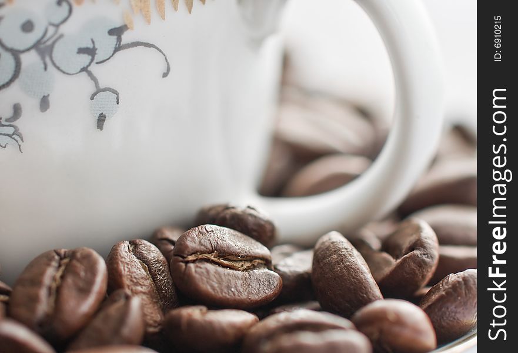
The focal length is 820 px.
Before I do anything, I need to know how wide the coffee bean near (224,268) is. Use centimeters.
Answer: 0.8cm
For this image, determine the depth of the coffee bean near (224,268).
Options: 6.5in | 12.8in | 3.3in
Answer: 3.3in
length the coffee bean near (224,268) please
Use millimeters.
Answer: 11mm
